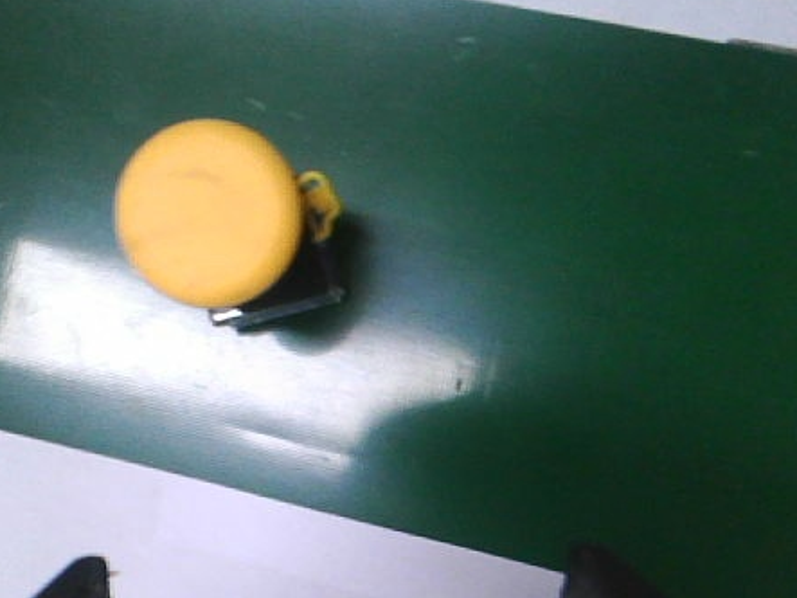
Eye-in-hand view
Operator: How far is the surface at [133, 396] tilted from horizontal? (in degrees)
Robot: 1
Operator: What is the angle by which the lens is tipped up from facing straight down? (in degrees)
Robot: 6
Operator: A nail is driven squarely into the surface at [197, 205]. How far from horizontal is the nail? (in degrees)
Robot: 88
